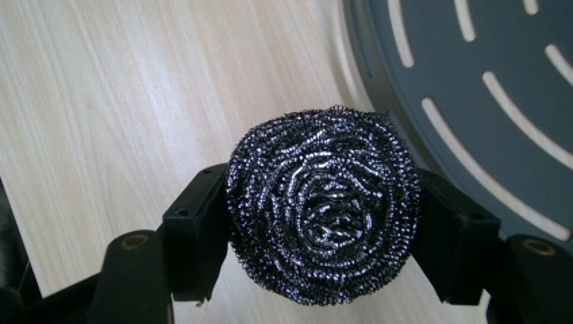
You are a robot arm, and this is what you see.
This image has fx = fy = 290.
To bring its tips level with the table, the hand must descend 0.069 m.
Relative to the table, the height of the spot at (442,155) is 0.000 m.
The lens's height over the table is 0.181 m.
